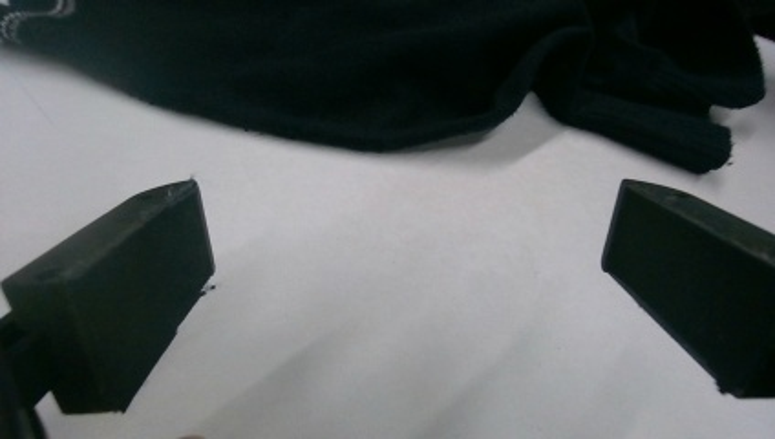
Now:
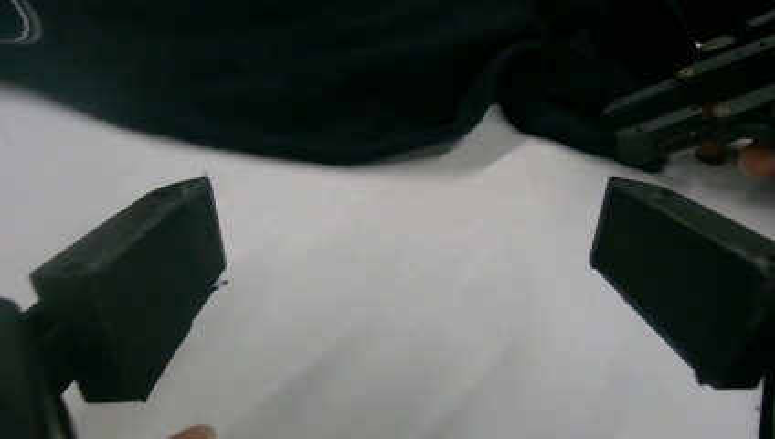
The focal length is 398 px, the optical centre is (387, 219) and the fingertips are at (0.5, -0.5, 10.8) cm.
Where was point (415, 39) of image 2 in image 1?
[455, 22]
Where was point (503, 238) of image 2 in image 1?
[536, 234]
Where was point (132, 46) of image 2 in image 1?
[164, 22]
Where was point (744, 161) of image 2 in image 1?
out of view
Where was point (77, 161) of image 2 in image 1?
[109, 139]
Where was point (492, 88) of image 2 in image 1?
[532, 77]
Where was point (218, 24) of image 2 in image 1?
[250, 1]
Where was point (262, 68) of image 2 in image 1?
[293, 48]
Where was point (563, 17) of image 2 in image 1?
[610, 4]
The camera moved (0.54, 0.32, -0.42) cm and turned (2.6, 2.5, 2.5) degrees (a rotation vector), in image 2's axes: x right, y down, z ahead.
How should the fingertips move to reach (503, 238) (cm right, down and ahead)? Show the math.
In image 1: (536, 234)
Lens distortion: small
Without the rotation = (536, 234) rotated by (-2.6, -2.5, -2.5) degrees = (518, 246)
Disparity in x = 518 - 503 = 15 px
Pixels from centre = 518 - 387 = 131 px
Depth = (focal length * move right - pixels from centre * move ahead) / disparity = (398 * 0.54 - 131 * (-0.42)) / 15 = (214.92 - (-55.02)) / 15 = 269.94 / 15 = 18.0 cm
Right of the camera = (x - centre x) * depth / focal length = (503 - 387) * 18.0 / 398 = 5.2 cm
Down from the camera = (y - centre y) * depth / focal length = (238 - 219) * 18.0 / 398 = 0.9 cm
Offset = (right, down, depth) - fingertips = (5.2, 0.9, 18.0) - (0.5, -0.5, 10.8) = (4.7, 1.4, 7.2) cm
Between the fingers? no
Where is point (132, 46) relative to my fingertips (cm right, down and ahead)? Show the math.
In image 1: (164, 22)
Lens distortion: small
Without the rotation = (164, 22) rotated by (-2.6, -2.5, -2.5) degrees = (137, 49)
Disparity in x = 137 - 132 = 5 px, too small to triangulate
Depth by eye: about 20.8 cm
Right of the camera: about -13.5 cm
Down from the camera: about -9.2 cm
Offset = (right, down, depth) - fingertips = (-13.5, -9.2, 20.8) - (0.5, -0.5, 10.8) = (-14.0, -8.7, 10.0) cm
Between the fingers? no
